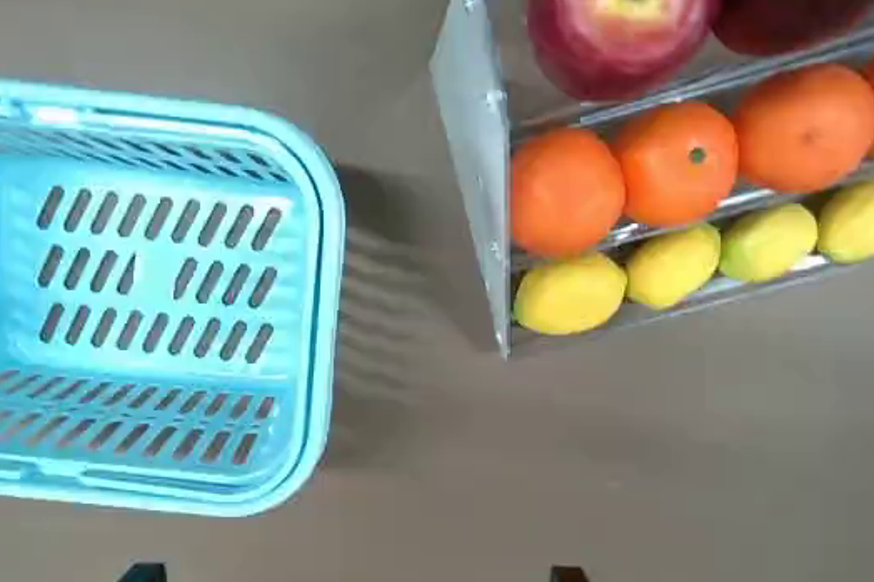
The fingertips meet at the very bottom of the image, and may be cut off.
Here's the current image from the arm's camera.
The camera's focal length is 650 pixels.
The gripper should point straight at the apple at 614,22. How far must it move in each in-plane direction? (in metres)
right by 0.095; up by 0.176

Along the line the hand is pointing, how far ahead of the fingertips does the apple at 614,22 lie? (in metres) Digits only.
0.130

